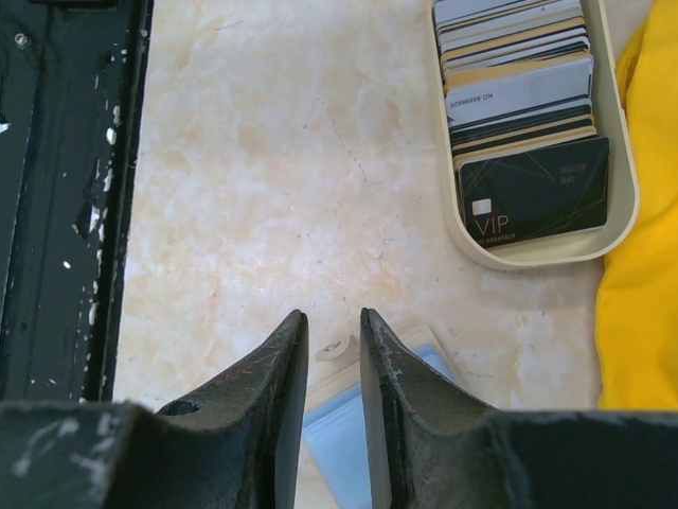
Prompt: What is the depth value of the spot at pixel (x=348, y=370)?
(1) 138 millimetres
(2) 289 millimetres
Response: (2) 289 millimetres

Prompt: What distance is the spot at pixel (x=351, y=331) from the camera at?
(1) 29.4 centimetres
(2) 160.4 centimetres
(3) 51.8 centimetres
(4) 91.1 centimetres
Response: (1) 29.4 centimetres

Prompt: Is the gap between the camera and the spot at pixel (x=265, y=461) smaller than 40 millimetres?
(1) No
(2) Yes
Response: (1) No

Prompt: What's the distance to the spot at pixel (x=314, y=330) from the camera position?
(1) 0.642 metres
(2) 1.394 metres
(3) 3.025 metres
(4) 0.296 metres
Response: (4) 0.296 metres

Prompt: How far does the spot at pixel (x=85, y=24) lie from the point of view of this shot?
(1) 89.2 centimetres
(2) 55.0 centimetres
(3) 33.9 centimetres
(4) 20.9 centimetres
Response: (3) 33.9 centimetres

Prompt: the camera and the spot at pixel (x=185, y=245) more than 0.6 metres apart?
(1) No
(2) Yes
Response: (1) No

